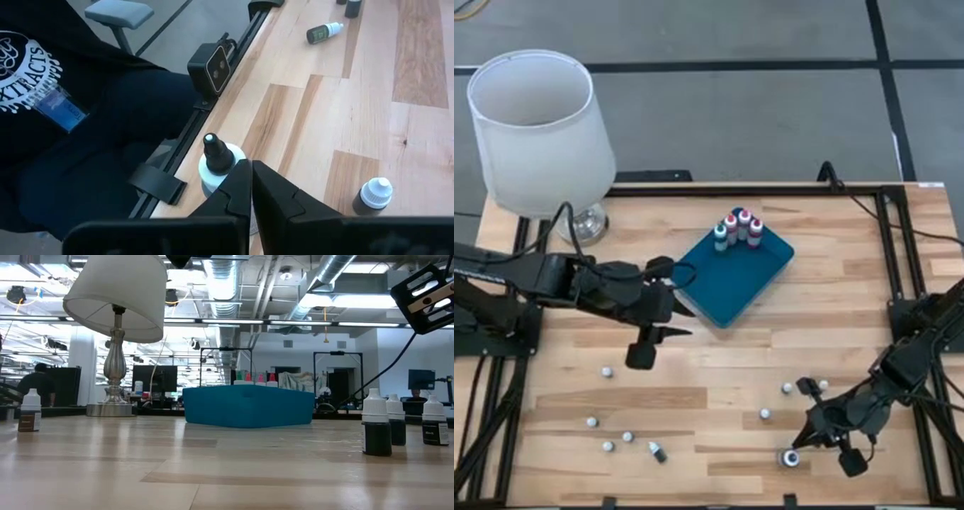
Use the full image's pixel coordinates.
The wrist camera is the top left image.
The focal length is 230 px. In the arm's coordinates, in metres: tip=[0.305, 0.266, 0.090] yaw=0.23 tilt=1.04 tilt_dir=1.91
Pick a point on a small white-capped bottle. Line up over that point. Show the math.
Small white-capped bottle: pixel (373, 195)
Spot straight below the gripper: (264, 228)
Offset right in the picture ≈ 0.076 m
Offset up in the picture ≈ 0.007 m
Picture right, in the arm's axes = (cos(yaw), sin(yaw)) = (cos(0.23), sin(0.23)) = (0.974, 0.228)
Picture up, in the arm's axes = (-sin(yaw), cos(yaw)) = (-0.228, 0.974)
Move = offset right * picture right + offset up * picture up = 0.076 * (0.974, 0.228) + 0.007 * (-0.228, 0.974) = (0.072, 0.024) m
Goal = tip + move = (0.305, 0.266) + (0.072, 0.024) = (0.377, 0.290) m
Length of the move = sqrt(0.072^2 + 0.024^2) = 0.076 m
Lined up before moving (within 0.02 m)? 0.076 >= 0.02, so no
